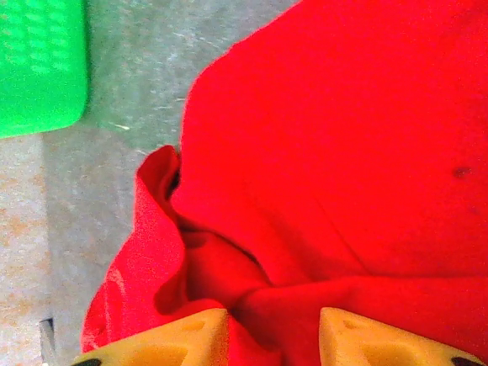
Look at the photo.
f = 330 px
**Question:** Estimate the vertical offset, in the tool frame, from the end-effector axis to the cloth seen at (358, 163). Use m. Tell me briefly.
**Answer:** It's 0.043 metres up.

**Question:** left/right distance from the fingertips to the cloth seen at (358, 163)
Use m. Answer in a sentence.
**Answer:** Laterally, the cloth seen at (358, 163) lies away from the gripper tips by 0.022 metres right.

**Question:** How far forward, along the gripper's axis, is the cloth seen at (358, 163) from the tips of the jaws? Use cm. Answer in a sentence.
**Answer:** Along where the gripper points, the separation between its tips and the cloth seen at (358, 163) is 1.3 centimetres.

